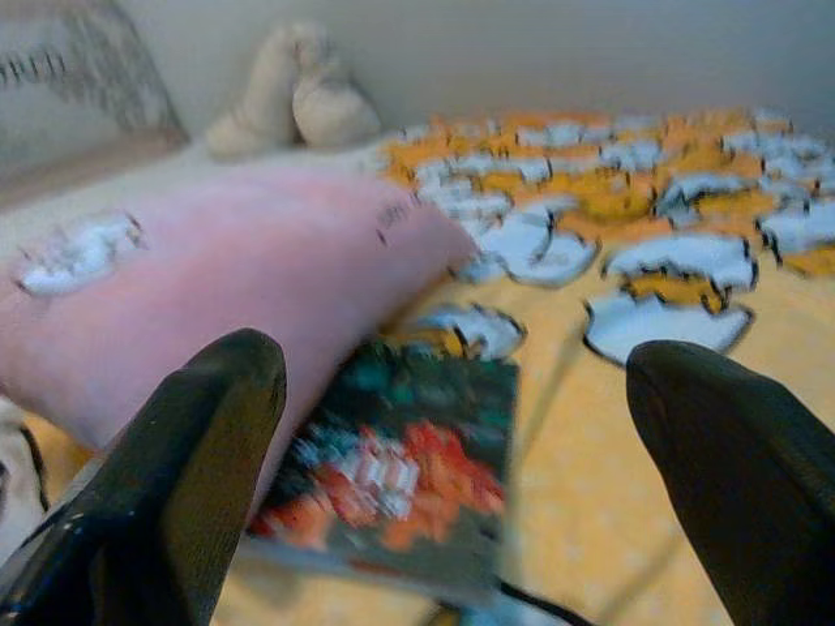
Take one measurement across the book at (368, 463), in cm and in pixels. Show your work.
True size ≈ 13.2 cm
Edges: (289, 451), (505, 486)
Size in pixels = sqrt((505 - 289)^2 + (486 - 451)^2) = 219 px
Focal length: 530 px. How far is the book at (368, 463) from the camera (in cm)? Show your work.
Depth = focal length * true size / size in pixels = 530 * 13.2 / 219 = 31.9 cm
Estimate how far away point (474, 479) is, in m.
0.30
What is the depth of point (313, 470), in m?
0.31
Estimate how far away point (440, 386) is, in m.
0.38
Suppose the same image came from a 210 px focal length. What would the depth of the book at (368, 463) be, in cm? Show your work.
Depth = focal length * true size / size in pixels = 210 * 13.2 / 219 = 12.7 cm
